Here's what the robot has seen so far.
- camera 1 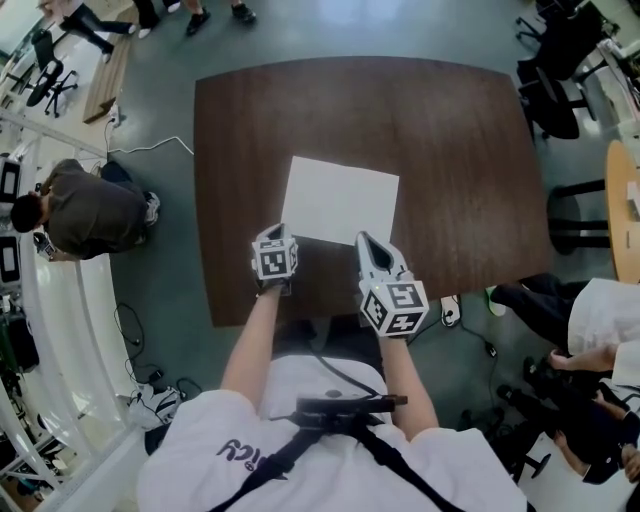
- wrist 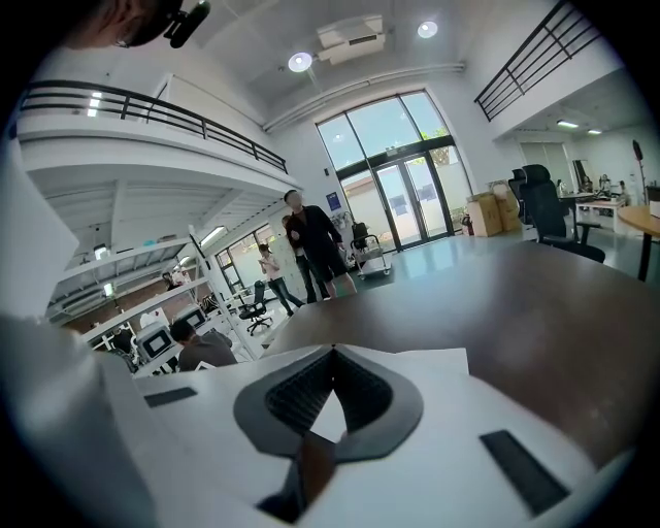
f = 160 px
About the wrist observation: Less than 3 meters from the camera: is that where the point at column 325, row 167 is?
no
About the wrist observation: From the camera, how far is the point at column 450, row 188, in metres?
around 3.45 meters
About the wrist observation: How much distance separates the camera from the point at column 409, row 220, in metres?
around 4.01 meters
